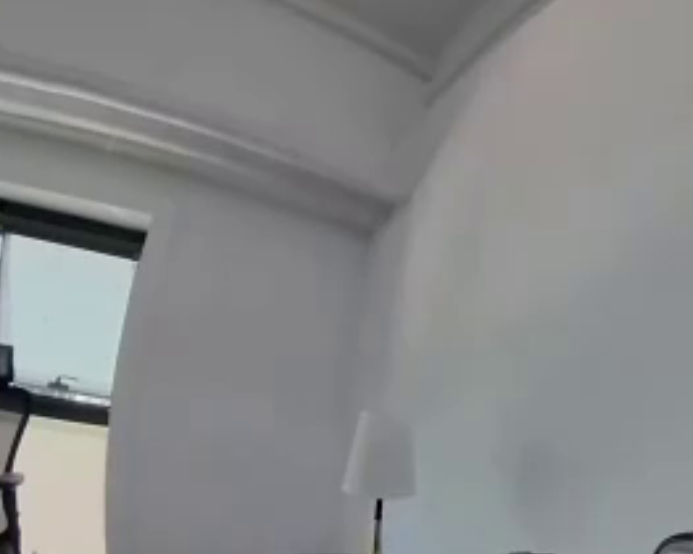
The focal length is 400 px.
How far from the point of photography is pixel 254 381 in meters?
1.960

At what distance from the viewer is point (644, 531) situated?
0.421m

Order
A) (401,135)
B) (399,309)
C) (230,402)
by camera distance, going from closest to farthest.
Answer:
(399,309) → (230,402) → (401,135)

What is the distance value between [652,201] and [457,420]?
2.507ft

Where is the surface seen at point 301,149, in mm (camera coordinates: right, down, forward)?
(-205, -542, 1823)

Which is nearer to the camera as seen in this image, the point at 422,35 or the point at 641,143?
the point at 641,143

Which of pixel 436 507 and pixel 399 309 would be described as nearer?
pixel 436 507

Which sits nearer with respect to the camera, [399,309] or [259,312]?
[399,309]

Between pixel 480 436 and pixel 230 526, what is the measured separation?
140.9 cm

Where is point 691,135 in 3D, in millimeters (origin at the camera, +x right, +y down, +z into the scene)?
(602, -310, 555)

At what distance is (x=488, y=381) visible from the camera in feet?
3.112

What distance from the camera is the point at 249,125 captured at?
177.4 cm

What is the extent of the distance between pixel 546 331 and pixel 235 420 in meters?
1.550

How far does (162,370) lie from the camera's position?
1.870 m

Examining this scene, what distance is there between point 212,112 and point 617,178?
1.575 meters

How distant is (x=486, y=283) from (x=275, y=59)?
1.880m

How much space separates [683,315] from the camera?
0.479 meters

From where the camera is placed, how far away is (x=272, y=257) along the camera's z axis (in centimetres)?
216.3

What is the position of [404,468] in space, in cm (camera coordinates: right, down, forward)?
(9.9, 39.5, 77.9)

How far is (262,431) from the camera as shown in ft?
6.236

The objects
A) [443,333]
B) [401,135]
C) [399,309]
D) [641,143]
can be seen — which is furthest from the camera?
[401,135]

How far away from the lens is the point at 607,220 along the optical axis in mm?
710

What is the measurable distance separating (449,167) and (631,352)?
3.810 feet
